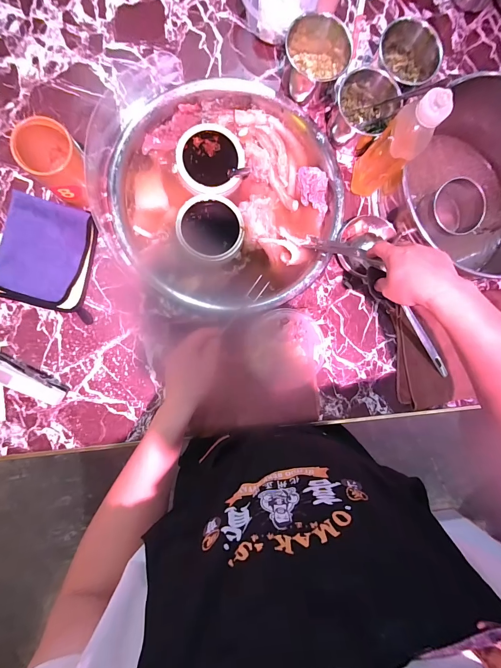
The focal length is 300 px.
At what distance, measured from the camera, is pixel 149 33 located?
575 mm

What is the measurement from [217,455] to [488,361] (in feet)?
1.335

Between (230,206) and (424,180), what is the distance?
0.467 m

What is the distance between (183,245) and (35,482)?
1.391 m

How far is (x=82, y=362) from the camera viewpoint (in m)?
0.560

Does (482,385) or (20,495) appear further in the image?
(20,495)

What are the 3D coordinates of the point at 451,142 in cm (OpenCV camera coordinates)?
(46.0, -43.8, 69.3)

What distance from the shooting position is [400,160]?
1.600 feet

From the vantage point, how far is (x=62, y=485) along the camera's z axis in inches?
53.30

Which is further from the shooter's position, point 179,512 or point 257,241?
point 257,241

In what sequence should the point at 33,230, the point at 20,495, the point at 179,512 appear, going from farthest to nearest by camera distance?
1. the point at 20,495
2. the point at 33,230
3. the point at 179,512

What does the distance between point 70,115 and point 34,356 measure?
0.454 meters

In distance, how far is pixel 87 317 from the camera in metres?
0.557

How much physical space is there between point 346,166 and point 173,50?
0.401 metres

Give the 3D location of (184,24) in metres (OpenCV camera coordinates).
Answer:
(-0.127, -0.596, 0.583)

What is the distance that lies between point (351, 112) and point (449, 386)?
594mm

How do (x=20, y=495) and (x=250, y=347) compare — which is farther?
(x=20, y=495)

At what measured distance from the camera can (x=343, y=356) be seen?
61.3 centimetres

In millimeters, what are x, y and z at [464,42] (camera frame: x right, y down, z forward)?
(458, -624, 649)

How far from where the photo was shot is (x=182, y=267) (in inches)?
22.41

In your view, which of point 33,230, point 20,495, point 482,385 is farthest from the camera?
point 20,495

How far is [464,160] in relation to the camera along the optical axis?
2.283 feet

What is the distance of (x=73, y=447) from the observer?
558 millimetres
